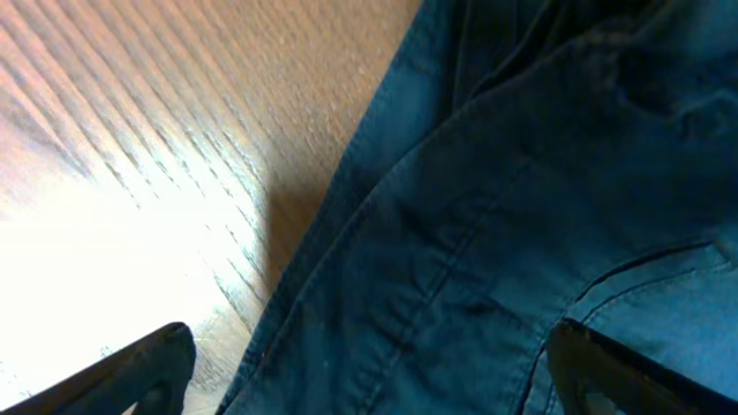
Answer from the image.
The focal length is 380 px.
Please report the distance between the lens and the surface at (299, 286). 5.8 inches, roughly.
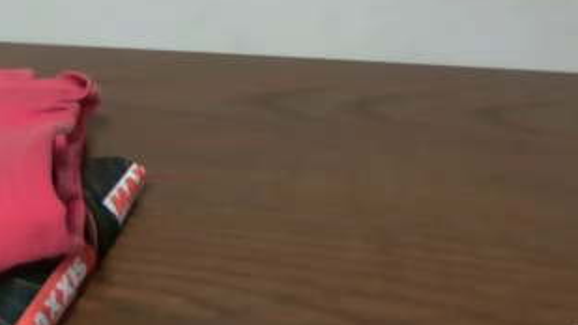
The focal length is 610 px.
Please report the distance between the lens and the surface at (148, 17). 23.7 inches, roughly.
